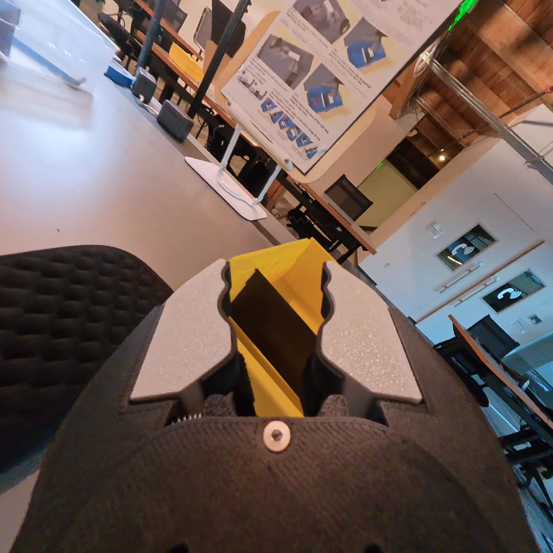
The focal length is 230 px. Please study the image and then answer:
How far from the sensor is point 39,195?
23.5 centimetres

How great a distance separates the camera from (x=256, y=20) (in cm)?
395.6

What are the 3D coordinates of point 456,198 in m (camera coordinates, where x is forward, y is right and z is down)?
(3.914, 3.030, -1.324)

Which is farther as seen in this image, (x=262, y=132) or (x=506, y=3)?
(x=506, y=3)

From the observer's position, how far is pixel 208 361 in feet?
0.229

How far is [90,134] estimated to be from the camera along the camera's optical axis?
37.0 centimetres

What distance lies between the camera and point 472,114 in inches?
175.00

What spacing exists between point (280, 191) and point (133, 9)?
73.22 inches

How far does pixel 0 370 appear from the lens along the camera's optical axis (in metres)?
0.125

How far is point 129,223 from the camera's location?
29.5 cm

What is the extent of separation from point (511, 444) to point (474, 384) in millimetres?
555

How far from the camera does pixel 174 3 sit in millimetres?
2596

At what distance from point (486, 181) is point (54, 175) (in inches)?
204.35

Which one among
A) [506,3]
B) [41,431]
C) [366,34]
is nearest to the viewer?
[41,431]

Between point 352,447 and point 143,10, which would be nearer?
point 352,447

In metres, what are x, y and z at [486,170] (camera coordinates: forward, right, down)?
(3.678, 3.326, -1.683)

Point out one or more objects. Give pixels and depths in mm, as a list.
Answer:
- desk [89,168]: 314 mm
- yellow holder [299,269]: 454 mm
- black slab [275,326]: 268 mm

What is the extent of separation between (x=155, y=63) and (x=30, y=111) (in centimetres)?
221.4
